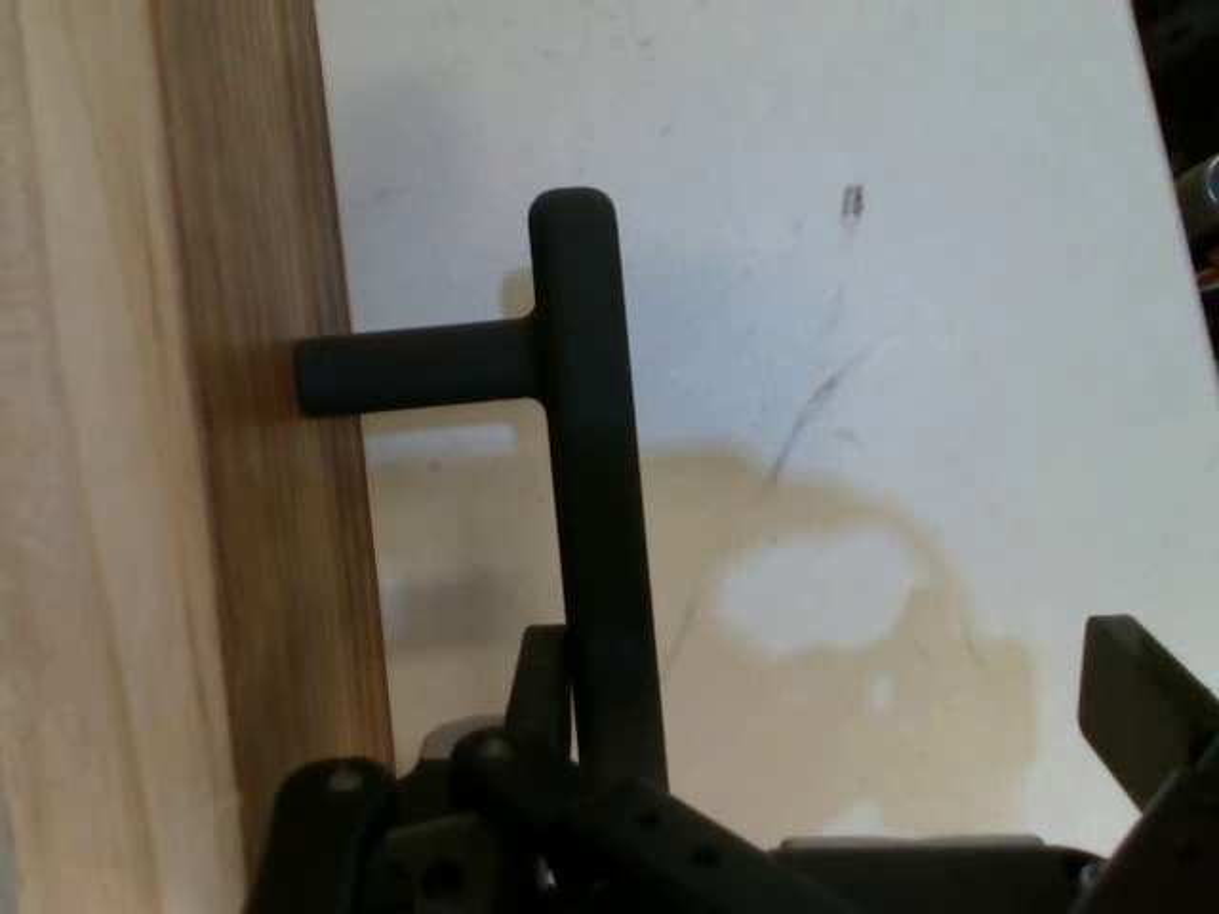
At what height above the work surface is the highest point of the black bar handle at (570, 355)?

Approximately 7.0 cm

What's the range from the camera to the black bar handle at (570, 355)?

Approximately 19.0 cm

